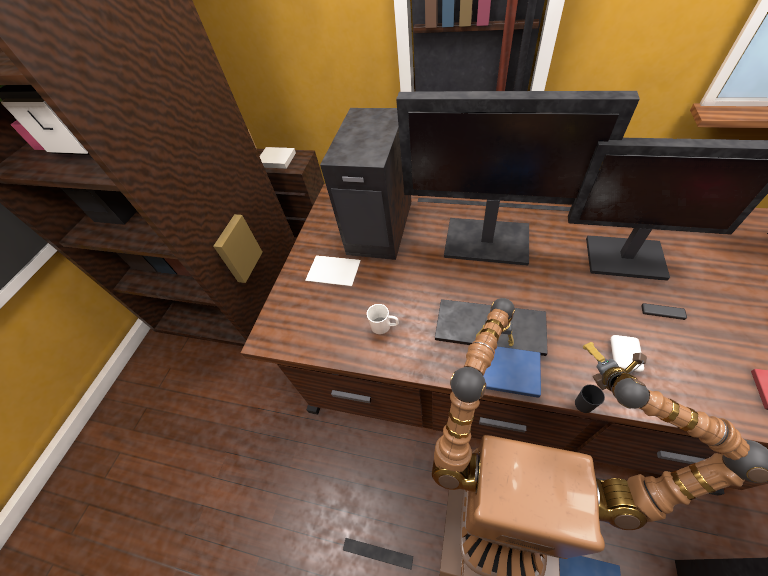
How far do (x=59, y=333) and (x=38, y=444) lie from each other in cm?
61.5

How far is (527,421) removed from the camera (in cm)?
147.2

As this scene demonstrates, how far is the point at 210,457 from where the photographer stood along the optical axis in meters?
2.02

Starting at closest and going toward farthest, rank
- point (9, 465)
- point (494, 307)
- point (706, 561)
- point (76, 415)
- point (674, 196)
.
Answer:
1. point (494, 307)
2. point (674, 196)
3. point (706, 561)
4. point (9, 465)
5. point (76, 415)

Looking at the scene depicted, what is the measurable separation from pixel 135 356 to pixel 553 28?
124.10 inches

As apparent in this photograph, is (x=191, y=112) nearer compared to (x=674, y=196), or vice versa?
(x=674, y=196)

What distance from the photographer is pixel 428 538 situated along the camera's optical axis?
169.2cm

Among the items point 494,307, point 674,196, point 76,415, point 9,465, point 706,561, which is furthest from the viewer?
point 76,415

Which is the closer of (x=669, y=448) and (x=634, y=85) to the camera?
(x=669, y=448)

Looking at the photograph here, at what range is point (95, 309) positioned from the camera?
2.27 metres

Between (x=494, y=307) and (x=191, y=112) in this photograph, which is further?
(x=191, y=112)

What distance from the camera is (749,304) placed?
135.6cm

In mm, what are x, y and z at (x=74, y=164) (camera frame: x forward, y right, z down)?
(1539, -1288, -514)

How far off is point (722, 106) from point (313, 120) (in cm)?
252.8

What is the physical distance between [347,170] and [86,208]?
4.753 feet

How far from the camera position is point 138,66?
1376 mm

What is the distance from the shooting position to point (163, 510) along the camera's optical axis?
188.7cm

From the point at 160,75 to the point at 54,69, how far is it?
417 millimetres

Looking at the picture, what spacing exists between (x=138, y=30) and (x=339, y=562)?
2323 mm

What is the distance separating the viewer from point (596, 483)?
1.01m

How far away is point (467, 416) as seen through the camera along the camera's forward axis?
1.01 m

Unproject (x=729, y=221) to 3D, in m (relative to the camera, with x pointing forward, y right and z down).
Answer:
(1.270, 1.187, -0.228)

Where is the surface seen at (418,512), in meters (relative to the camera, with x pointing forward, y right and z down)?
(1.758, 0.164, 1.067)
